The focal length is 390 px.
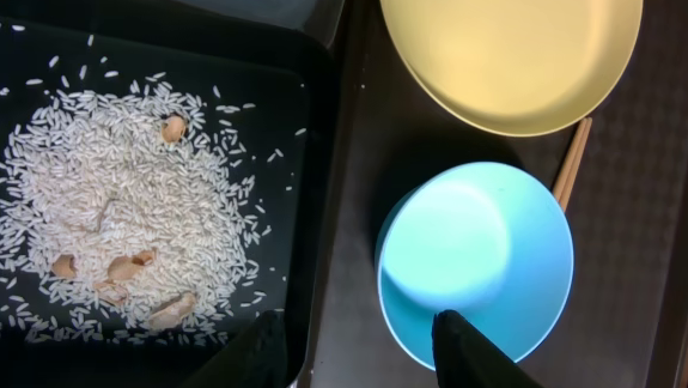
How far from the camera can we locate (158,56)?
0.695ft

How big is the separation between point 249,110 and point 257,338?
170 millimetres

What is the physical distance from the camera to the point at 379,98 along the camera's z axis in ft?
0.786

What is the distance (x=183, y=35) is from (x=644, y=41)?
31.6cm

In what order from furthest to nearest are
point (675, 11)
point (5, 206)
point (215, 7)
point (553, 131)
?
point (675, 11) > point (553, 131) > point (5, 206) > point (215, 7)

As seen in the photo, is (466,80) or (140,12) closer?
(140,12)

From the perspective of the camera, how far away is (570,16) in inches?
10.16

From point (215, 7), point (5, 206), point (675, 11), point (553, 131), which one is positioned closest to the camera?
point (215, 7)

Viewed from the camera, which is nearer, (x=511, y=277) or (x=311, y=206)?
(x=311, y=206)

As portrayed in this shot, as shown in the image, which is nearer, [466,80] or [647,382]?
[466,80]

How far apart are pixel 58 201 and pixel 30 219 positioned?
0.056 feet

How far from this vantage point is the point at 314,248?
21.6cm

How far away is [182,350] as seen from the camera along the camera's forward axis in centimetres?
22.5

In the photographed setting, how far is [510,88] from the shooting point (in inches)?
10.09

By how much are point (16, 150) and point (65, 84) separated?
0.041 m

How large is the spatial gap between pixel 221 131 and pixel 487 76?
0.563ft

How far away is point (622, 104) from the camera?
0.278 m

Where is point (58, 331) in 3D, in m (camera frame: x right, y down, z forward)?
(-0.154, 0.074, 0.212)

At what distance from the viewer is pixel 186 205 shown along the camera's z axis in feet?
0.708

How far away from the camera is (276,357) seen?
88mm

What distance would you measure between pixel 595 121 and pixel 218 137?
0.850 ft

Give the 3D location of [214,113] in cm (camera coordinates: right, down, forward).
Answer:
(-7.2, -4.5, 22.0)

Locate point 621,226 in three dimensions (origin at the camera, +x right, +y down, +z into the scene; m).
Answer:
(0.210, 0.025, 0.285)
